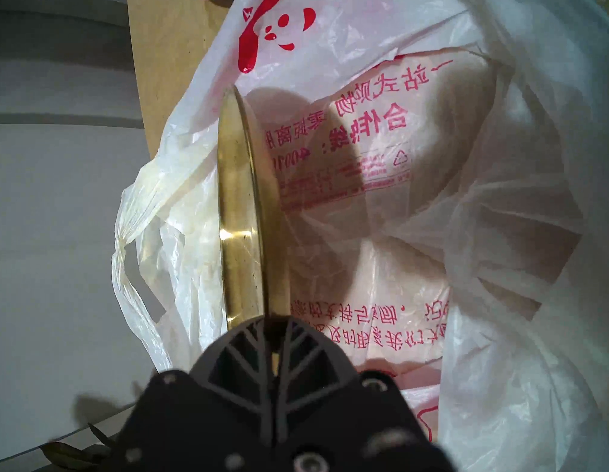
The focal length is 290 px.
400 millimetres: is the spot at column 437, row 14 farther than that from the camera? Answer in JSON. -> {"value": false}
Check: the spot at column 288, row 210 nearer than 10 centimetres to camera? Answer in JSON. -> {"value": false}
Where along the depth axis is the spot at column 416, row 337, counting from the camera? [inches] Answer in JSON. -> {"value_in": 8.0}
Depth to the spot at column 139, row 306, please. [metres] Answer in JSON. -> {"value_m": 0.269}
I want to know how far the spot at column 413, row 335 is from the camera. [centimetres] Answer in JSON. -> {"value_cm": 20.4}
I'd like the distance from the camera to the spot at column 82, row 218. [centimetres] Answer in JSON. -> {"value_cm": 115.8}
